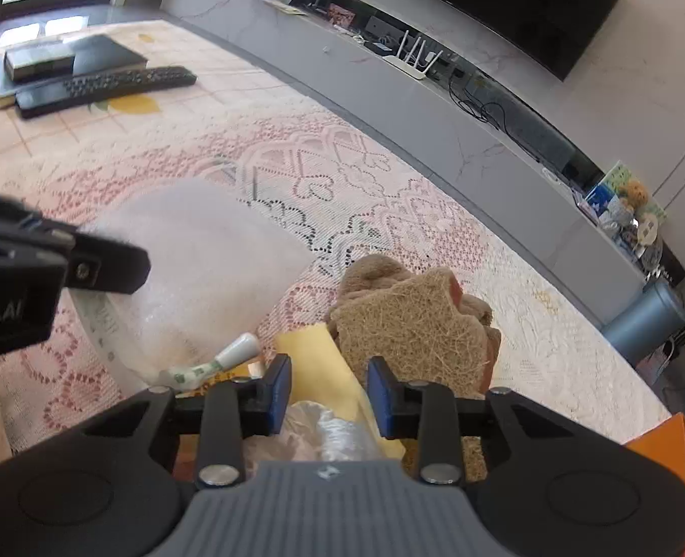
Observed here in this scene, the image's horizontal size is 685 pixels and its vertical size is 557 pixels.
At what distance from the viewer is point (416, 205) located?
41.7 centimetres

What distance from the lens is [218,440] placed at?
0.211 feet

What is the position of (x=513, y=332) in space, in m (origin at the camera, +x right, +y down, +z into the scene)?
(0.168, 0.053, 0.342)

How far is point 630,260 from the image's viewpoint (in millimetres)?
1297

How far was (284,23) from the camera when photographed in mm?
1497

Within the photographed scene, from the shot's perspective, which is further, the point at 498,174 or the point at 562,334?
the point at 498,174

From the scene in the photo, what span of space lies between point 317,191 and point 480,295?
0.187 m

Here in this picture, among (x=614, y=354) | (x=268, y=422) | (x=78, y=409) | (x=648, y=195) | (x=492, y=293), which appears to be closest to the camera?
(x=268, y=422)

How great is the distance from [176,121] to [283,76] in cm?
151.2

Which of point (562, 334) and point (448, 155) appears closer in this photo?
point (562, 334)

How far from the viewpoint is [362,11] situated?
1543mm

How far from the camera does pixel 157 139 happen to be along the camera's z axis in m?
0.297

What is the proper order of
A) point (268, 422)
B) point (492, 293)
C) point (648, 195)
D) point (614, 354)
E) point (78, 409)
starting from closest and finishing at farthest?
point (268, 422), point (78, 409), point (492, 293), point (614, 354), point (648, 195)

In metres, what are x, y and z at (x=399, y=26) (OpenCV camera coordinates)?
(0.278, -1.200, 1.502)

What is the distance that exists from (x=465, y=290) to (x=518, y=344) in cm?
7.6

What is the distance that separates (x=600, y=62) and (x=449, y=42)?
70.9 centimetres

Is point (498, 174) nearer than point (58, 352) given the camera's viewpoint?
No

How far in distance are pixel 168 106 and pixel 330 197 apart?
0.661ft

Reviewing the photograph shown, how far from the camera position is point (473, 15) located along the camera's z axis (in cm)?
125.3

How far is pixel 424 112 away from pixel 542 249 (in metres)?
0.765

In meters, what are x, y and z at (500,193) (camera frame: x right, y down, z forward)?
(0.658, -0.353, 1.449)

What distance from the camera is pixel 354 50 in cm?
143.5

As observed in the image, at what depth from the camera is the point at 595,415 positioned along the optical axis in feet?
1.046
